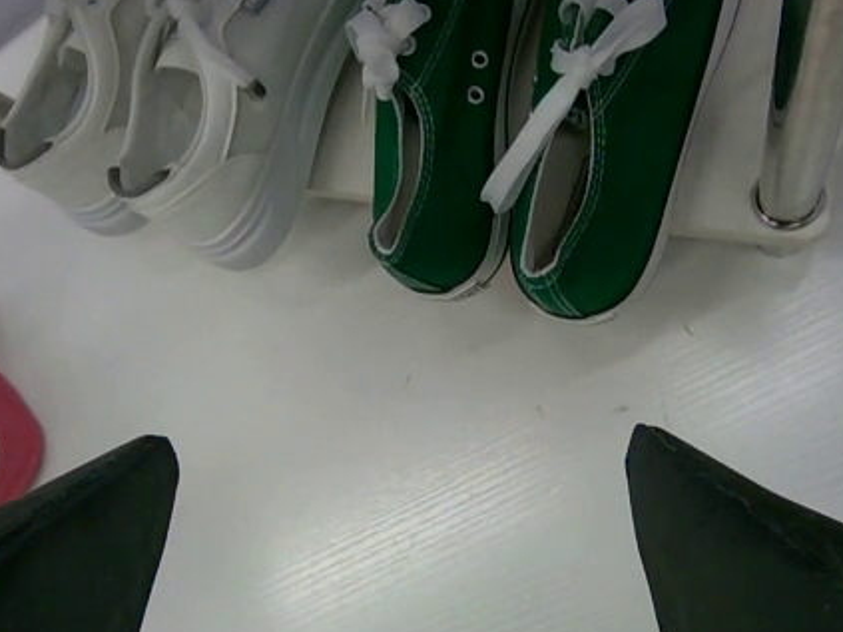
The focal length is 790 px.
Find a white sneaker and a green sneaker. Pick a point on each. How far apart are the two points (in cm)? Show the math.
White sneaker: pixel (244, 52), depth: about 38.3 cm
Green sneaker: pixel (437, 30), depth: about 34.3 cm
Gap across the image: about 9.4 cm
Depth gap = 38.3 - 34.3 = 4.0 cm
Distance = sqrt(gap across the image^2 + depth gap^2) = sqrt(9.4^2 + 4.0^2) = 10.2 cm
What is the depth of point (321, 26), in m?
0.399
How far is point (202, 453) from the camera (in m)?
0.518
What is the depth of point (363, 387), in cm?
48.5
